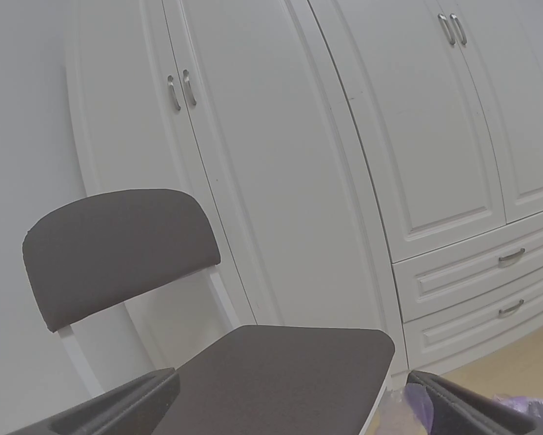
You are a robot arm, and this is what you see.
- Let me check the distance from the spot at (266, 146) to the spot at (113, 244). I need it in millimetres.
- Somewhere around 411 millimetres.
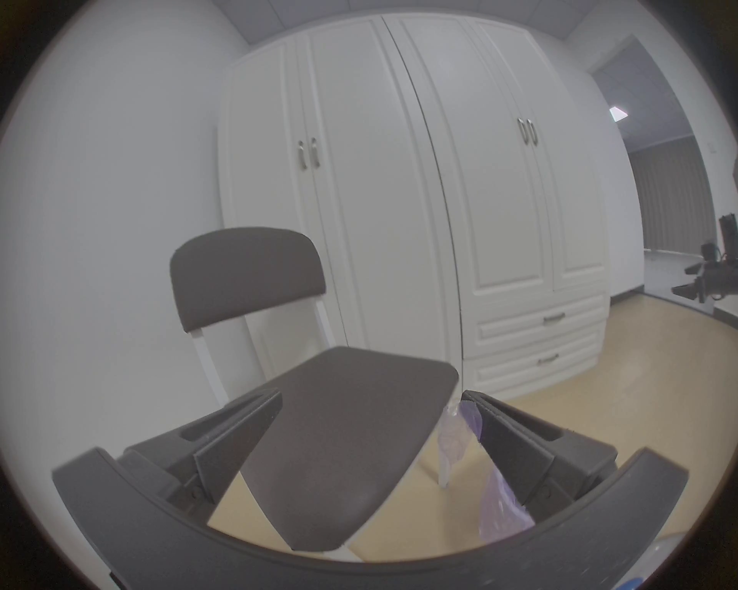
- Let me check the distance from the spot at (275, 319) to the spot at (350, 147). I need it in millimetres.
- Somewhere around 653 millimetres.
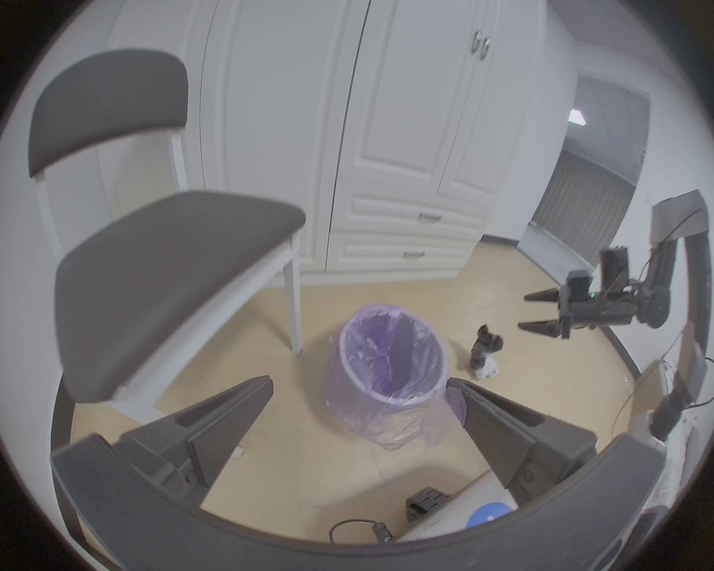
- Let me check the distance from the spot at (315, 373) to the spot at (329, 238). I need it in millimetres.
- Somewhere around 458 millimetres.
